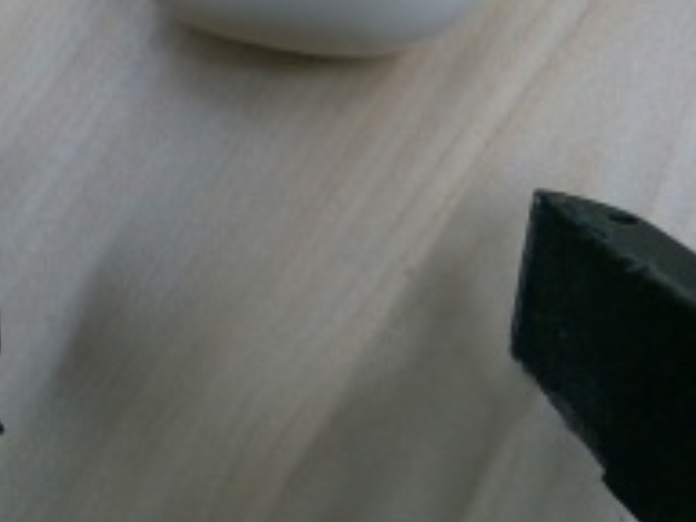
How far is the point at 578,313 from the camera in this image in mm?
91

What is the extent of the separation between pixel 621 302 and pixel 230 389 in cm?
5.8

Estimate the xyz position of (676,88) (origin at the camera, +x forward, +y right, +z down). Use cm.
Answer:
(12.8, 4.8, -2.6)

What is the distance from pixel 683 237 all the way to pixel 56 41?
0.331 ft

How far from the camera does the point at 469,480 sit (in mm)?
120

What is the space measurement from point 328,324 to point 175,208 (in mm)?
29

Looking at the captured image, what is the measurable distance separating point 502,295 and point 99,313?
0.060 meters

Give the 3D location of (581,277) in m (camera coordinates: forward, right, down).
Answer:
(0.090, 0.024, 0.001)

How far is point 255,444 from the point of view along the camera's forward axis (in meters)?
0.118

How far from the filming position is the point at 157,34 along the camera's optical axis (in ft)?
0.405

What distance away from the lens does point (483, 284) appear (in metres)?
0.123

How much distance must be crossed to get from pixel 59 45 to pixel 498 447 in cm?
9.2

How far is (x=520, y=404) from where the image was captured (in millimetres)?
122

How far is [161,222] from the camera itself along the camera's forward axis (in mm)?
121

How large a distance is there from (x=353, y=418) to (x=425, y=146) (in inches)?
1.67

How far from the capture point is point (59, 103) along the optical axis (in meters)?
0.121

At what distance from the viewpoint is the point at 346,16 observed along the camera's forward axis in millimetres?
102

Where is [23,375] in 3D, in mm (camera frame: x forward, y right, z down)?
(117, -50, 18)
